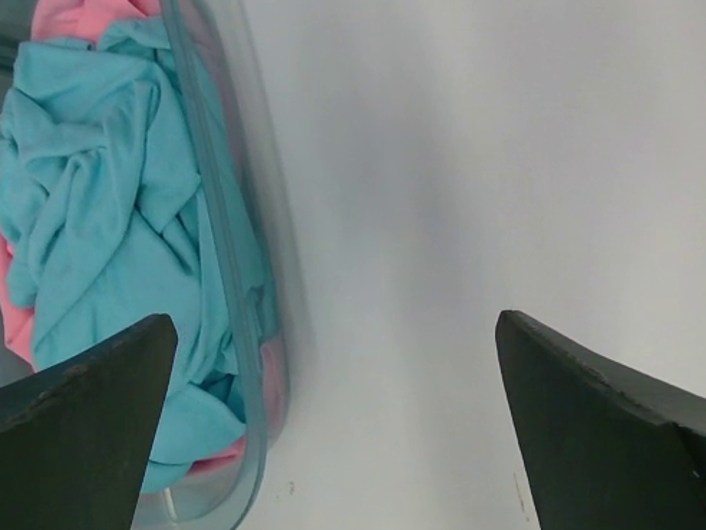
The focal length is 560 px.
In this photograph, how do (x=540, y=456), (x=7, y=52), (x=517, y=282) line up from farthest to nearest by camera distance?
(x=7, y=52) → (x=517, y=282) → (x=540, y=456)

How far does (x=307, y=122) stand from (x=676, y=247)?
0.198m

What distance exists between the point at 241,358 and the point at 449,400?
11.3 cm

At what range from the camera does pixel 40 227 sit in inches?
12.74

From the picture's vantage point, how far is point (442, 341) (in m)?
0.298

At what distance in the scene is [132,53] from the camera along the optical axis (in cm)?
34.1

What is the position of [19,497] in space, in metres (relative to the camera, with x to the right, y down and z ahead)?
(-0.047, 0.033, 0.077)

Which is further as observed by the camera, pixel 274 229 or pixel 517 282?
pixel 274 229

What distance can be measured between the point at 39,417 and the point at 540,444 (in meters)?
0.095

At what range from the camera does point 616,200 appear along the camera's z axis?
0.255 metres

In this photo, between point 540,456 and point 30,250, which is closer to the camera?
point 540,456

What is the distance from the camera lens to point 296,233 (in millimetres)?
331

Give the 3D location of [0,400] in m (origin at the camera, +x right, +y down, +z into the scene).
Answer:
(-0.056, 0.021, 0.087)

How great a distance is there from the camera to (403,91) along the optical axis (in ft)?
0.965

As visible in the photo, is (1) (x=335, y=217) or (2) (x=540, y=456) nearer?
(2) (x=540, y=456)

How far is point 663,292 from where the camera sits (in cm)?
25.0

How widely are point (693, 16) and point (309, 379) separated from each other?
0.861ft

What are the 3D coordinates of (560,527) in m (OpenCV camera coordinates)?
(0.040, 0.051, 0.110)

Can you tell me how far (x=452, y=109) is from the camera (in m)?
0.284

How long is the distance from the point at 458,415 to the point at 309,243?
126mm

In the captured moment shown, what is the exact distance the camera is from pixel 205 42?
1.066 feet

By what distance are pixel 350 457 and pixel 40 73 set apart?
0.311m

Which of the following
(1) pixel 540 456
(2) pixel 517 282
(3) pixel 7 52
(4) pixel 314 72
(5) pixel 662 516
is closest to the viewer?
(5) pixel 662 516
